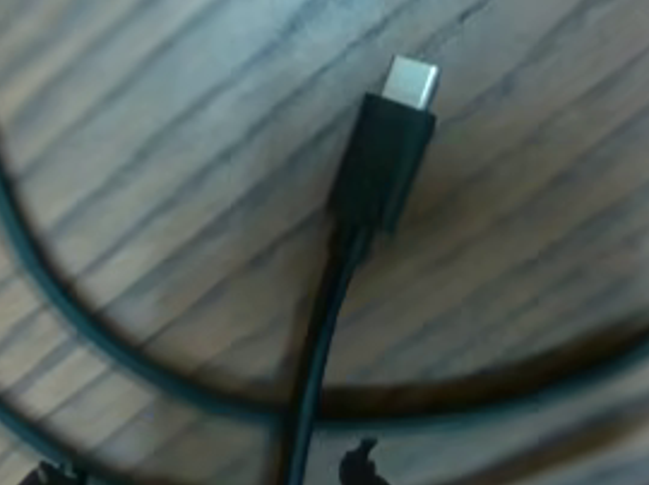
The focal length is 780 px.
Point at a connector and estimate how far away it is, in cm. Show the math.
Position in the image: (393, 126)
Edge pixels: (358, 228), (418, 61)
Size in pixels = √((418 − 358)² + (228 − 61)²) = 177 px
Actual size ≈ 2.9 cm
Depth = focal length × actual size ÷ size in pixels = 780 × 2.9 ÷ 177 = 12.8 cm
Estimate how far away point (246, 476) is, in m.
0.14
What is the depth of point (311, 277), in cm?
13.7
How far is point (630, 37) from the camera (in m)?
0.12
